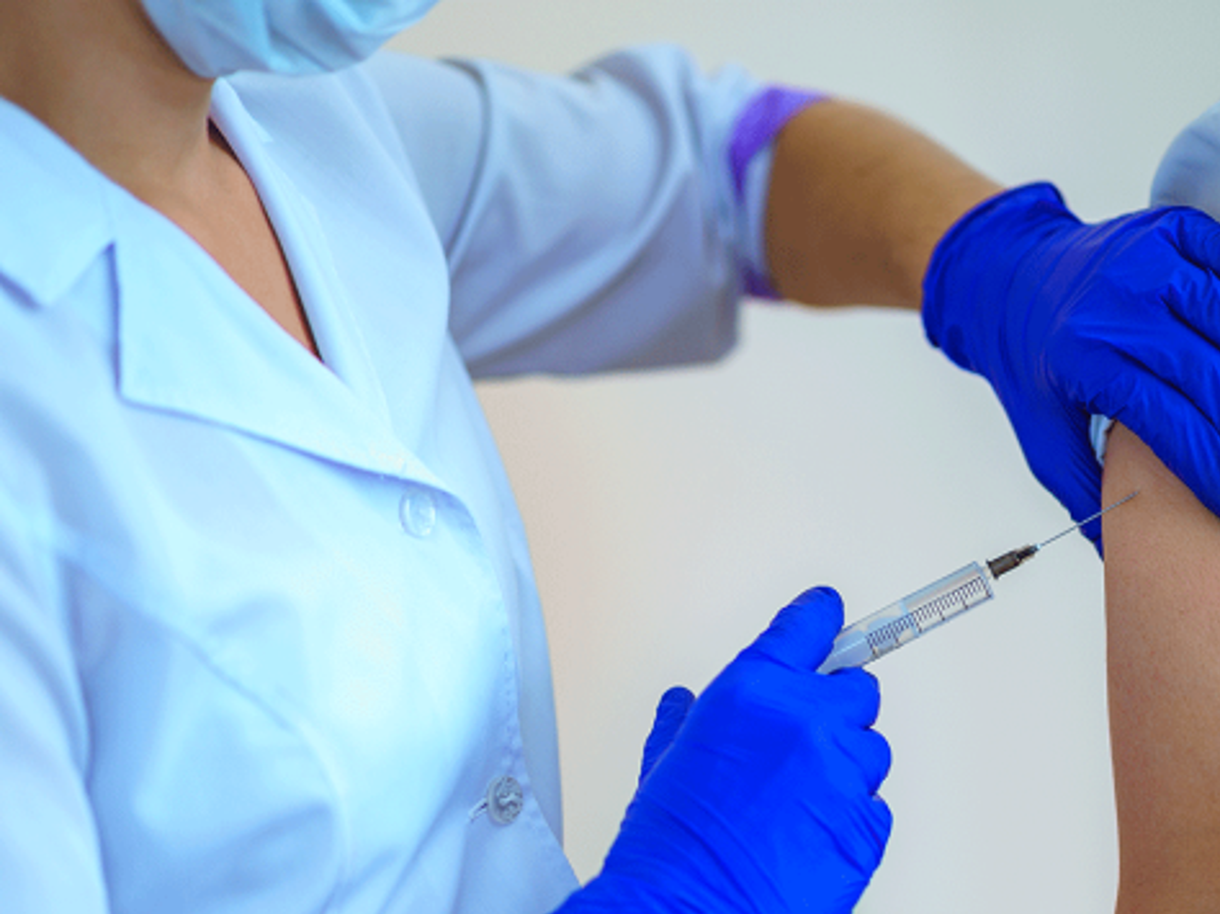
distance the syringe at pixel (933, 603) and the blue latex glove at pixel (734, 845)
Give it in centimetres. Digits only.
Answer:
12.7
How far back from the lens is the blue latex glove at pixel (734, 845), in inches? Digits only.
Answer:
26.2
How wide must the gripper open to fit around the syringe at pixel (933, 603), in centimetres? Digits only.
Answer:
1.3
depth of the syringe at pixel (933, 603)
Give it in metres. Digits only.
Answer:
0.743
